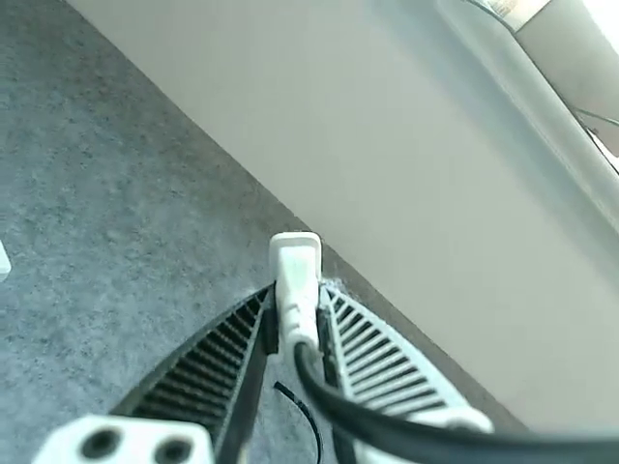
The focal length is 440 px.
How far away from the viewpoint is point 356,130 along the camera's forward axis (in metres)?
0.45

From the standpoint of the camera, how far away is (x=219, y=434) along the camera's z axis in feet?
0.26

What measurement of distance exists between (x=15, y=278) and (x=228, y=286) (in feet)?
0.50

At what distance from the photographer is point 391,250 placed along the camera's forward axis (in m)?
0.51

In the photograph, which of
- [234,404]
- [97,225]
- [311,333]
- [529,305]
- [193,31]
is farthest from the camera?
[529,305]

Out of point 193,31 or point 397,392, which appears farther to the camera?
point 193,31

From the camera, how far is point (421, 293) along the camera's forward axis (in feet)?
1.72

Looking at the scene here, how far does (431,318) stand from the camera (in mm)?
539

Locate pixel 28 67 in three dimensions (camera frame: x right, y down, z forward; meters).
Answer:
(-0.204, -0.120, 0.317)

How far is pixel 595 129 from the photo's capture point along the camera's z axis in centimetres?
40.5

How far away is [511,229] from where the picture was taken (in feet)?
1.53

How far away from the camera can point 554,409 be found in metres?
0.57

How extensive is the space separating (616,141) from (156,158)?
417 mm

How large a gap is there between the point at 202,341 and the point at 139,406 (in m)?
0.02

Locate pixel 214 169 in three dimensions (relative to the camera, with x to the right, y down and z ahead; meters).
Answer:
(-0.095, -0.063, 0.436)

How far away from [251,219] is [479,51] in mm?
257

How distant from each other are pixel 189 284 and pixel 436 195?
0.911 feet

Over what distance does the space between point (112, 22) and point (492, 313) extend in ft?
1.70

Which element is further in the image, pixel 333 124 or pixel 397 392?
pixel 333 124

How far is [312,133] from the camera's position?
1.494ft

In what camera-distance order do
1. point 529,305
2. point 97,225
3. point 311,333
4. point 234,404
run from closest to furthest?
point 234,404 < point 311,333 < point 97,225 < point 529,305

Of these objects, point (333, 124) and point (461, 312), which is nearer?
point (333, 124)

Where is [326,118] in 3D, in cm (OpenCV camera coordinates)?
(1.7, -11.6, 44.5)
